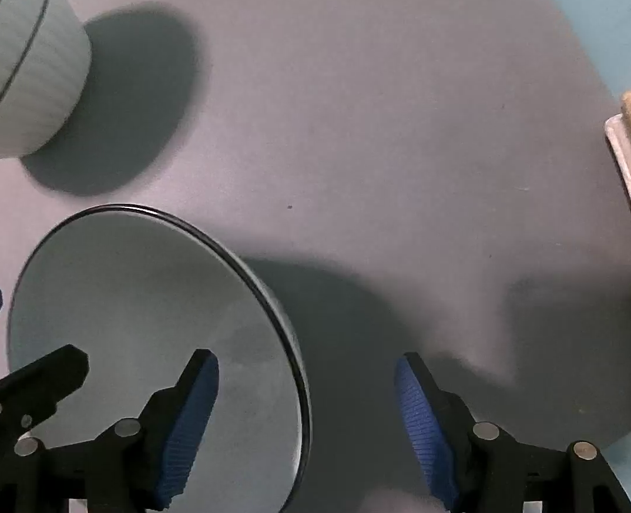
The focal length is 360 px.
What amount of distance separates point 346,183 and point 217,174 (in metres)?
0.053

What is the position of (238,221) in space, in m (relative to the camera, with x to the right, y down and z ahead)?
(-0.031, -0.014, 0.141)

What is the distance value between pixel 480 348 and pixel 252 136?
125mm

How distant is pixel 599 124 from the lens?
0.120m

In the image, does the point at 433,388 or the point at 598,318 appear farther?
the point at 598,318

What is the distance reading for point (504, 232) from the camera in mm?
128

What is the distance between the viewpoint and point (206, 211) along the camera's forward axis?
143 millimetres

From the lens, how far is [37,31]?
0.294 ft

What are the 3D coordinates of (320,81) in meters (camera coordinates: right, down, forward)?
(0.002, -0.073, 0.137)

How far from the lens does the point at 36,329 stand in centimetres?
9.5

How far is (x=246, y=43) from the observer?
0.463ft

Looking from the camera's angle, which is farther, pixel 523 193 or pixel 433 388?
pixel 523 193

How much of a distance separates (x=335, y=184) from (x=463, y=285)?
63mm

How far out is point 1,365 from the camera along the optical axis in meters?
0.161

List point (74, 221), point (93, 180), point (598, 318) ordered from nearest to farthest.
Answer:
point (74, 221)
point (598, 318)
point (93, 180)

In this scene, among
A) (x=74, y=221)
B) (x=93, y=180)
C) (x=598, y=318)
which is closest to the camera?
(x=74, y=221)

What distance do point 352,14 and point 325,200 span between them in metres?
0.088

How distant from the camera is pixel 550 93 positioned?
12.3 cm

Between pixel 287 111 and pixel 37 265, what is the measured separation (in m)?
0.110

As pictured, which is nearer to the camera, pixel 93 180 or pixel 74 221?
pixel 74 221

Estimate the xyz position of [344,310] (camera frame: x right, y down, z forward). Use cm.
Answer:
(1.1, 2.0, 13.5)

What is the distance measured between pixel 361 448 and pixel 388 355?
43 millimetres

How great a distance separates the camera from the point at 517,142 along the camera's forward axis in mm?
127
